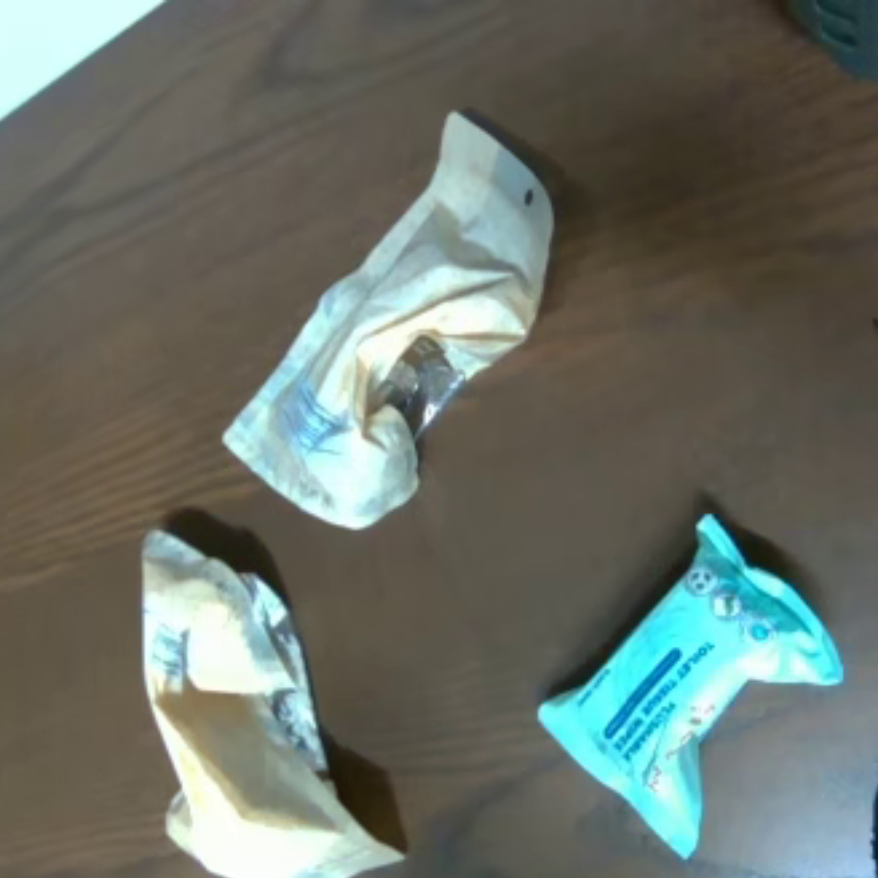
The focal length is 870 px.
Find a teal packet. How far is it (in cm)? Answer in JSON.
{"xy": [734, 630], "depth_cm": 34.6}
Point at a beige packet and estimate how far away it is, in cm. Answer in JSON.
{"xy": [258, 817], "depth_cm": 42.9}
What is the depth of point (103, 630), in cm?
55.8
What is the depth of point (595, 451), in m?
0.426
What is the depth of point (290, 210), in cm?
52.6
